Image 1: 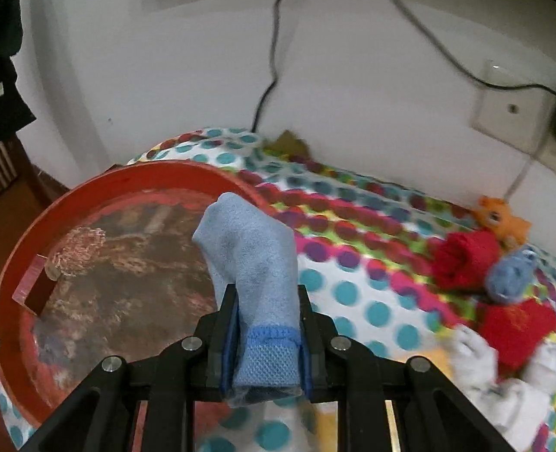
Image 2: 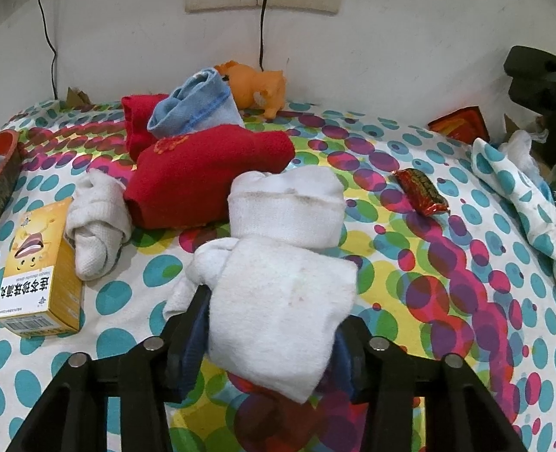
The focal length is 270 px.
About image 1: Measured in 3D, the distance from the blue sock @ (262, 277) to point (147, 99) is 50.9 cm.
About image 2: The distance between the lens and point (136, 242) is 15.4 cm.
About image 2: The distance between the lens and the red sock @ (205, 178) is 13.6 cm.
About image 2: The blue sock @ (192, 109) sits 16.0 cm from the camera.
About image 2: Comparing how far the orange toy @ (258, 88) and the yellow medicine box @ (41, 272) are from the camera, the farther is the orange toy.
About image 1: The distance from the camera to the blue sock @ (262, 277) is 9.9 cm.
